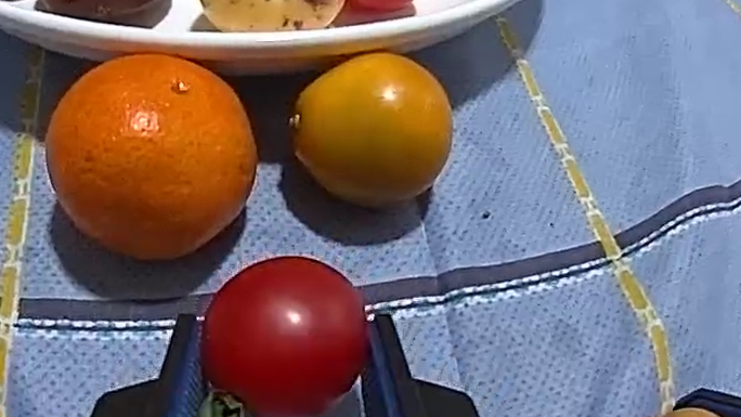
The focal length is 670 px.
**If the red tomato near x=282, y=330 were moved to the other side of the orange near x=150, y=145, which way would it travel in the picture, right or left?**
Left.

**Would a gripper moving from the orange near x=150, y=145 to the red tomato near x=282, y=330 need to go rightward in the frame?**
Yes.

